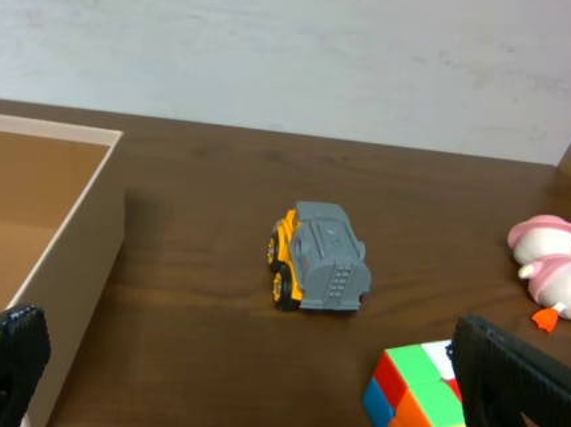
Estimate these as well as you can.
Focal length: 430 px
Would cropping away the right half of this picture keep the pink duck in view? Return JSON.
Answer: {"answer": "no"}
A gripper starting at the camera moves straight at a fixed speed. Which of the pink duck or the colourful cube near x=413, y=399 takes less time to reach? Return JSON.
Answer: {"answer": "the colourful cube"}
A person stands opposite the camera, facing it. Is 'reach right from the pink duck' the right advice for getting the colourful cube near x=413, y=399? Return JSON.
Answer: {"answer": "yes"}
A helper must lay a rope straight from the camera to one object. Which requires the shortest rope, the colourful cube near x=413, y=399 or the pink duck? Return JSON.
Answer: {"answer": "the colourful cube"}
